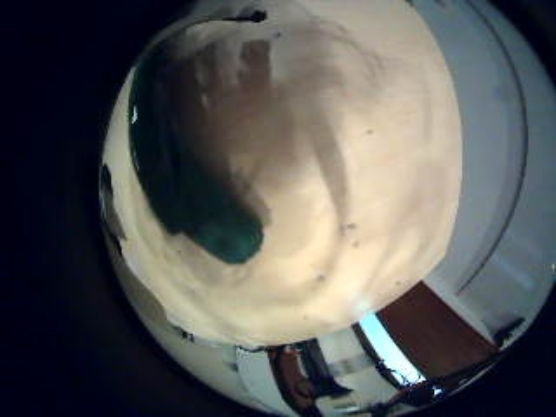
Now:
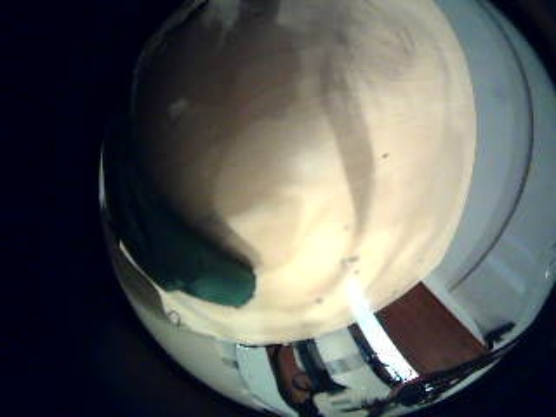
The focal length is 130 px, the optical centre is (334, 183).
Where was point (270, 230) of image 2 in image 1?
[280, 189]
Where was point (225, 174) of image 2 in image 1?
[254, 145]
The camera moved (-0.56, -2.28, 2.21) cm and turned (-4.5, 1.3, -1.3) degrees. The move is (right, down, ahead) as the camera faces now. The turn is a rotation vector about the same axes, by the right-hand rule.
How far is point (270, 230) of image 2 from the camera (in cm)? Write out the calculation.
Same point in image 1: (280, 189)
Lens distortion: too large to triangulate
Depth by eye: about 5.0 cm
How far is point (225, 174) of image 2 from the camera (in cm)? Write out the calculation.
Same point in image 1: (254, 145)
Lens distortion: too large to triangulate
Depth by eye: about 3.7 cm
